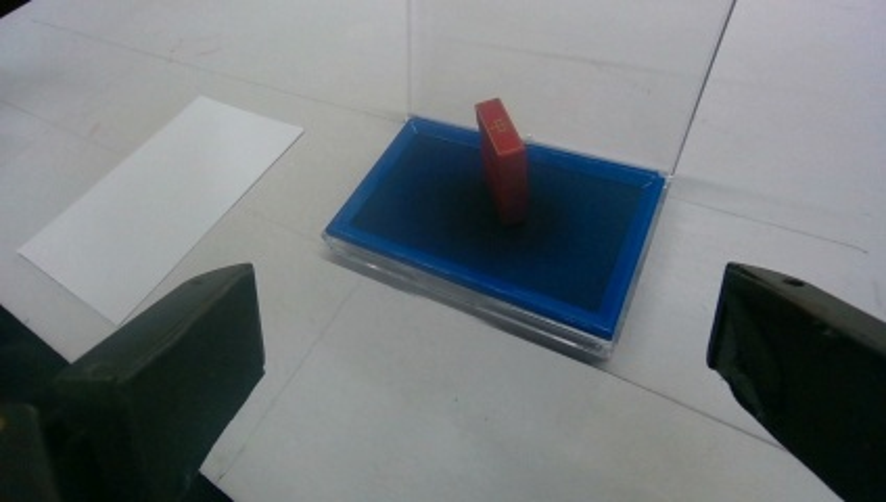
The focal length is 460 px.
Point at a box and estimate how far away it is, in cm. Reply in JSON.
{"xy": [485, 256], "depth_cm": 19.0}
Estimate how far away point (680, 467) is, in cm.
15.0
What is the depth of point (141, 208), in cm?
26.8
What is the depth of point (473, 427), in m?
0.168
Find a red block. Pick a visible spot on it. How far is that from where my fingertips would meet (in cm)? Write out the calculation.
Where the fingertips would meet: at (477, 285), depth ≈ 11.2 cm
Red block: at (502, 160), depth ≈ 16.6 cm
Ahead = object depth - fingertip depth = 16.6 - 11.2 = 5.4 cm
Right of the fingertips ≈ 1.4 cm
Down from the fingertips ≈ -4.2 cm
Distance = √(ahead² + right² + down²) = √(5.4² + 1.4² + (-4.2)²) = 7.0 cm
